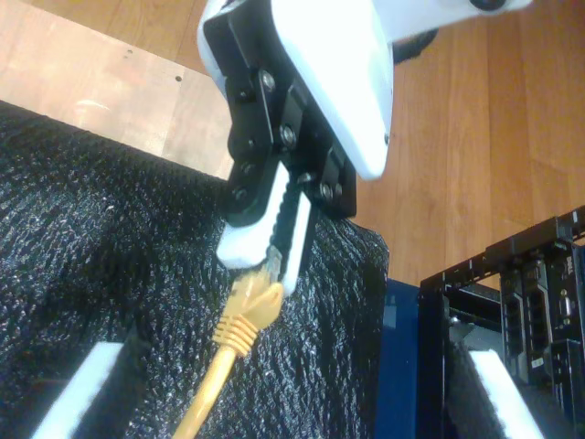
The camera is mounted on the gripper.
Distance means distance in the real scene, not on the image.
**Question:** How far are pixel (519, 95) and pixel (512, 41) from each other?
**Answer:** 0.33 metres

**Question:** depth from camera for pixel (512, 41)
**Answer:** 2.77 metres

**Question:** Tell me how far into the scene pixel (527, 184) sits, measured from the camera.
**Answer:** 2.41 metres

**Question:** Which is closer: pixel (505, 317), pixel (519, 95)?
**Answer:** Pixel (505, 317)

